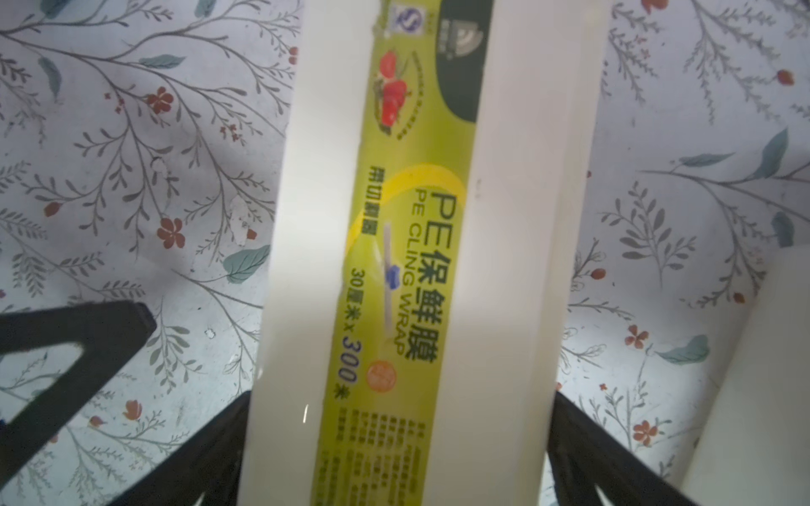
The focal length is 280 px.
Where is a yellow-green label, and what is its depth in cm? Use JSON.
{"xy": [425, 74], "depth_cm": 7.4}
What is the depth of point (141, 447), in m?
0.175
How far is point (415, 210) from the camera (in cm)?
7.7
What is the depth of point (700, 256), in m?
0.156
